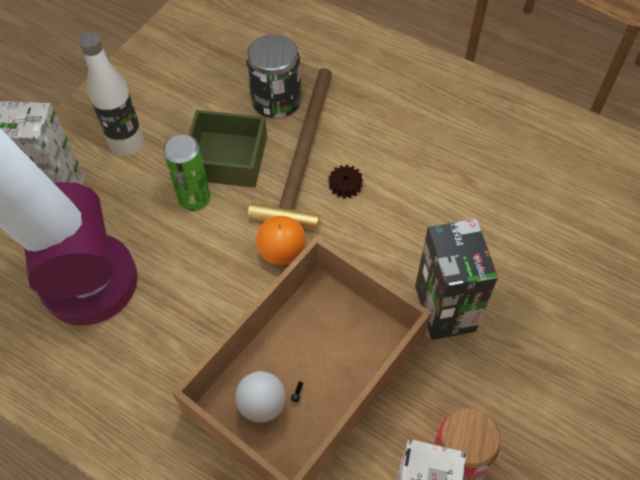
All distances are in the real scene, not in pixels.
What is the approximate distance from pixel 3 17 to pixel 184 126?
1416mm

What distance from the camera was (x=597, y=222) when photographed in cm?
116.7

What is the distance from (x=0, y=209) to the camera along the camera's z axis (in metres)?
0.855

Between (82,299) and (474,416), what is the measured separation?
57.2 cm

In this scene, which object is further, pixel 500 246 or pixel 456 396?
pixel 500 246

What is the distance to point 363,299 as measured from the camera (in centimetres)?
109.6

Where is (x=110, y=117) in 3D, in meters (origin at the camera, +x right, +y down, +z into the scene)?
(-0.331, -0.193, 1.163)

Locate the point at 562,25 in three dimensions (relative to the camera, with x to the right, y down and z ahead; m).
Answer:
(0.759, -0.672, 2.307)

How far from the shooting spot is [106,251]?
98.7cm

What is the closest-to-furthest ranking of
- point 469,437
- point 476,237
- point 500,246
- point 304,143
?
point 469,437 → point 476,237 → point 500,246 → point 304,143

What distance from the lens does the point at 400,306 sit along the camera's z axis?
3.395ft

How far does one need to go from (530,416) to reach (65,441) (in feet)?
2.066

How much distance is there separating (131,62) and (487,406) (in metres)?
0.874

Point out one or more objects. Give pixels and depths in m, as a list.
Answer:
- can (187,172): 1.094 m

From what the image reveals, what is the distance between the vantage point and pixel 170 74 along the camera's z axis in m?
1.342

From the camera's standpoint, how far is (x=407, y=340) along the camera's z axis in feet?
3.223

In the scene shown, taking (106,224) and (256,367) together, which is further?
(106,224)

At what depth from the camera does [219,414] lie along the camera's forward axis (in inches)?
39.58
